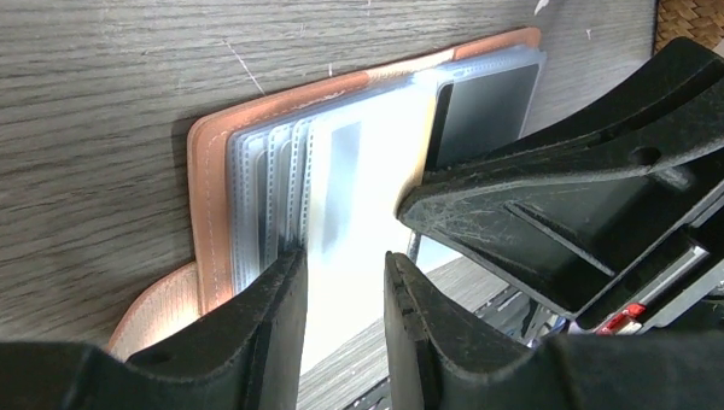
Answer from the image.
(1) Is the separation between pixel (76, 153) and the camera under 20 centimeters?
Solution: Yes
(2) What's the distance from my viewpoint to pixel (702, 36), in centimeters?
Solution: That's 31.1 centimeters.
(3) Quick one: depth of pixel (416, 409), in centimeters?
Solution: Maybe 7.5 centimeters.
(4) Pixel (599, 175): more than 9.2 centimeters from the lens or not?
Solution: Yes
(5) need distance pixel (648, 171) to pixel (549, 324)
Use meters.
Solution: Straight line: 0.323 meters.
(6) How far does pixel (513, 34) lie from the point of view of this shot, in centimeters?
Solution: The camera is 20.3 centimeters from pixel (513, 34).
